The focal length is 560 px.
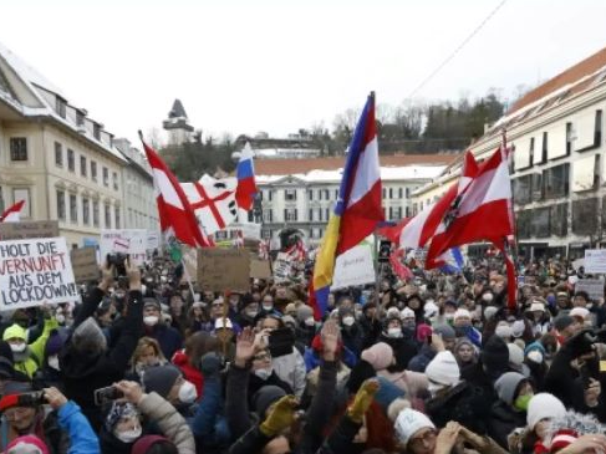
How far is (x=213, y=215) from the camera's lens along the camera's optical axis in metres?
10.7

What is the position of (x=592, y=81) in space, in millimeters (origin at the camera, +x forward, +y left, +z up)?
(37536, -19182, 9677)

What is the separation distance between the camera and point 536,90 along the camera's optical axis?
51683mm

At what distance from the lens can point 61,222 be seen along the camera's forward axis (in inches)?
1298

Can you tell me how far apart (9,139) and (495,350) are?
33099 mm

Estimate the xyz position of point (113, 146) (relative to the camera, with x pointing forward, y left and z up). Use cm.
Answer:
(5053, 1733, 741)

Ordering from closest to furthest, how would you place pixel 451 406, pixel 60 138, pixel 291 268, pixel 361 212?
pixel 451 406
pixel 361 212
pixel 291 268
pixel 60 138

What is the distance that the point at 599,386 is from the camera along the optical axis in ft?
13.1

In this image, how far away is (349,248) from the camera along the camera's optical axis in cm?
521

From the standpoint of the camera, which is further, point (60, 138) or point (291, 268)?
point (60, 138)

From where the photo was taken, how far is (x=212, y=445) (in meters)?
3.24

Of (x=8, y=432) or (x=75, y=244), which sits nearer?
(x=8, y=432)

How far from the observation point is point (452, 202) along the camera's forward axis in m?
7.58

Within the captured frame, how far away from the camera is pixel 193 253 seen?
360 inches

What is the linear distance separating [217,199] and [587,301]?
6.91m

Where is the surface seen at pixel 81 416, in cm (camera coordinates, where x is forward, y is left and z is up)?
(283, 113, -96)

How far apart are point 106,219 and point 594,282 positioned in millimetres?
39623

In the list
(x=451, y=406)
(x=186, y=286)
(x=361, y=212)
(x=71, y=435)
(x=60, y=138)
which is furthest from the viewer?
(x=60, y=138)

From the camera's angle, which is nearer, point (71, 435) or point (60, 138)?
point (71, 435)

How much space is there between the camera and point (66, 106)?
37.5 meters

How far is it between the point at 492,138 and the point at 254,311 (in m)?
43.2

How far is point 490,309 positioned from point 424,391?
4806 millimetres

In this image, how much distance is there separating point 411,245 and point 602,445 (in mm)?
5663
